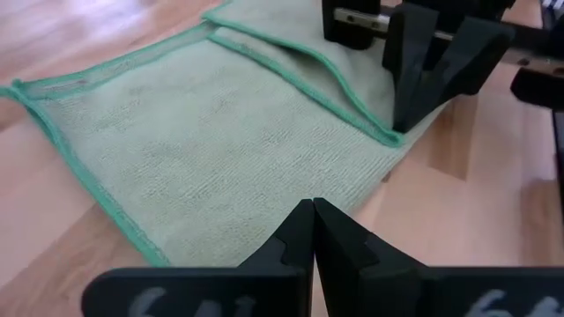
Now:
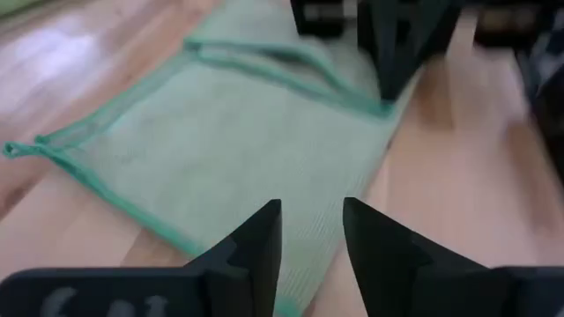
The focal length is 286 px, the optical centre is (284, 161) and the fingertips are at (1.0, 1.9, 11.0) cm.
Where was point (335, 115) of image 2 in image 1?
[338, 129]
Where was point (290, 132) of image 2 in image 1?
[283, 136]
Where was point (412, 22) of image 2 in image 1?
[446, 50]
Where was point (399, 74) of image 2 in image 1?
[419, 101]
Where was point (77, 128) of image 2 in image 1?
[63, 81]
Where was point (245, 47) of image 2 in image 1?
[261, 37]
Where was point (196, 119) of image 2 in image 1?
[187, 99]
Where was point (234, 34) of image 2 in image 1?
[254, 21]
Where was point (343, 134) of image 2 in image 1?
[340, 151]
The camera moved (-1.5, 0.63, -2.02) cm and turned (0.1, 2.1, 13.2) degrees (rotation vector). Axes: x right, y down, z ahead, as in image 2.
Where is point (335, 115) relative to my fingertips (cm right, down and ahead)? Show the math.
Same point in image 1: (338, 129)
Lens distortion: small
Corrected for the turn = (338, 129) rotated by (-0.1, -2.1, -13.2) degrees = (319, 119)
Disparity in x = 319 − 335 = -16 px
Pixels from centre = 319 − 284 = 35 px
Depth = (focal length × move right − pixels from centre × move ahead) ÷ disparity = (286 × (-1.5) − 35 × (-2.02)) ÷ (-16) = (-429 − (-70.7)) ÷ (-16) = -358.3 ÷ (-16) = 22.4 cm
Right of the camera = (x − centre x) × depth ÷ focal length = (335 − 284) × 22.4 ÷ 286 = 4.0 cm
Down from the camera = (y − centre y) × depth ÷ focal length = (115 − 161) × 22.4 ÷ 286 = -3.6 cm
Offset = (right, down, depth) − fingertips = (4.0, -3.6, 22.4) − (1.0, 1.9, 11.0) = (3.0, -5.5, 11.4) cm
Between the fingers? no
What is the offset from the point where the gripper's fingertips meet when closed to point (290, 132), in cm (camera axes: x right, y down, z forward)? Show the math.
Same point in image 1: (283, 136)
Lens distortion: small
Corrected for the turn = (283, 136) rotated by (-0.1, -2.1, -13.2) degrees = (267, 139)
Disparity in x = 267 − 290 = -23 px
Pixels from centre = 267 − 284 = -17 px
Depth = (focal length × move right − pixels from centre × move ahead) ÷ disparity = (286 × (-1.5) − (-17) × (-2.02)) ÷ (-23) = (-429 − 34.34) ÷ (-23) = -463.34 ÷ (-23) = 20.1 cm
Right of the camera = (x − centre x) × depth ÷ focal length = (290 − 284) × 20.1 ÷ 286 = 0.4 cm
Down from the camera = (y − centre y) × depth ÷ focal length = (132 − 161) × 20.1 ÷ 286 = -2.0 cm
Offset = (right, down, depth) − fingertips = (0.4, -2.0, 20.1) − (1.0, 1.9, 11.0) = (-0.6, -3.9, 9.1) cm
Between the fingers? no
